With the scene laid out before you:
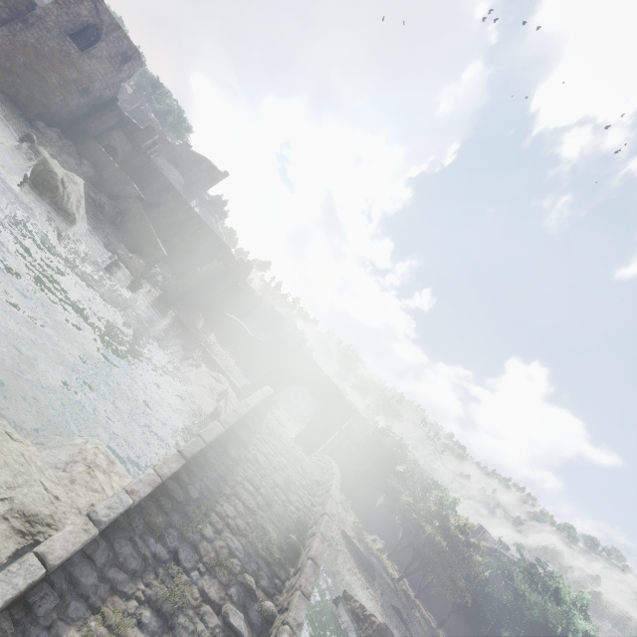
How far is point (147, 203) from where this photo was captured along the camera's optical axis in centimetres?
3912

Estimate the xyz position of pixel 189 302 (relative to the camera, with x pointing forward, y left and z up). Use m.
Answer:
(30.67, 12.41, 1.58)

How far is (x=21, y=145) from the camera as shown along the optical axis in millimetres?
21156

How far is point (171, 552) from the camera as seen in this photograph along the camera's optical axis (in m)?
5.76

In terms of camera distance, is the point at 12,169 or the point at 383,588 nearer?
the point at 12,169

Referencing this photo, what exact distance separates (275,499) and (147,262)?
83.0 ft

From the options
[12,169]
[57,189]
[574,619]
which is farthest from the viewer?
[574,619]

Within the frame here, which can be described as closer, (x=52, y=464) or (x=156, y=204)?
(x=52, y=464)

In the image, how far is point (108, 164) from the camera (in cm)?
3050

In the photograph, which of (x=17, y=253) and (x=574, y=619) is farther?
(x=574, y=619)

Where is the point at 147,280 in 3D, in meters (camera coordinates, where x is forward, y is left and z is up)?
(26.55, 14.23, 3.19)

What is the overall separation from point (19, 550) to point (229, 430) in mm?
4718

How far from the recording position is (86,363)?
1313 cm

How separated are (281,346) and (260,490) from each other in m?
29.6

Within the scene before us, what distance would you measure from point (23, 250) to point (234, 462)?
16.0m

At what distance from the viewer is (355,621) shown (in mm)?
15023

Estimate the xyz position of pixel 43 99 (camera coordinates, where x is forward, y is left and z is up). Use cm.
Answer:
(2708, 2340, 1866)

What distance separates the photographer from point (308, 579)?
22.0 feet

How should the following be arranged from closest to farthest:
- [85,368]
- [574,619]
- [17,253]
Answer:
1. [85,368]
2. [17,253]
3. [574,619]

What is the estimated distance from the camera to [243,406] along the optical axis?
9.12 meters

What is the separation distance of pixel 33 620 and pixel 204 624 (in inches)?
103

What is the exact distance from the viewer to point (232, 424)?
8289 mm

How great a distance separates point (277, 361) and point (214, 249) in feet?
64.3
